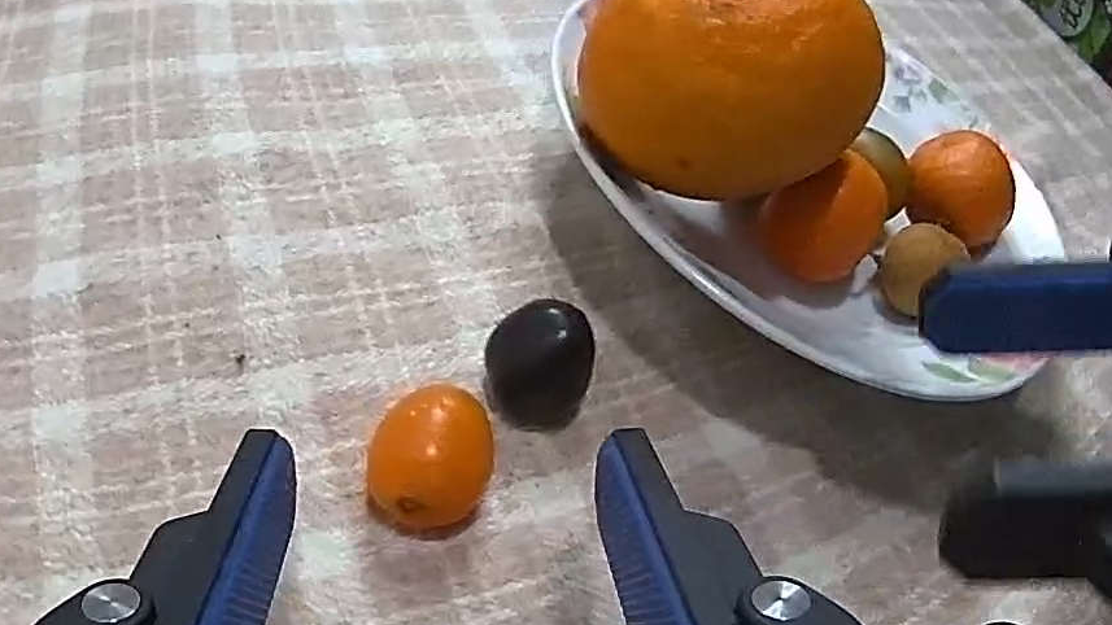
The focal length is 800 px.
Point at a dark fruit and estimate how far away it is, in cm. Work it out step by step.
Pixel: (537, 357)
Endpoints: (540, 300), (540, 428)
Span in the image = 428 - 300 = 128 px
Actual span ≈ 2.8 cm
Distance = focal length × actual span / span in the image = 800 × 2.8 / 128 = 17.5 cm
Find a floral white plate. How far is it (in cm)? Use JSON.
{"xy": [927, 105], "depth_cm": 25.9}
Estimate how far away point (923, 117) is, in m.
0.258
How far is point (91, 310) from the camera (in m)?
0.172
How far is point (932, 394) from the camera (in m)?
0.154
